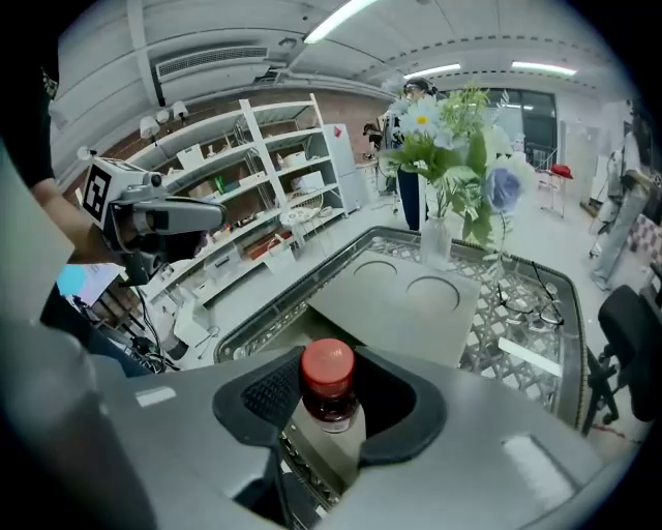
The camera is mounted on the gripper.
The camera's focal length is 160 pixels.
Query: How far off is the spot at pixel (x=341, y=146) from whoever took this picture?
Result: 2111mm
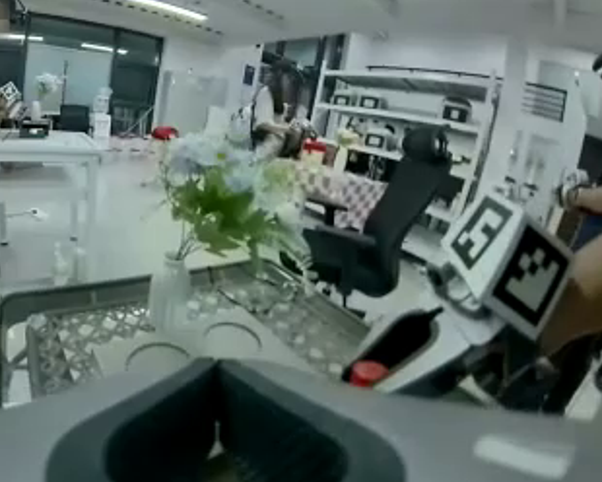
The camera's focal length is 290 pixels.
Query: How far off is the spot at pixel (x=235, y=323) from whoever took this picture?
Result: 418mm
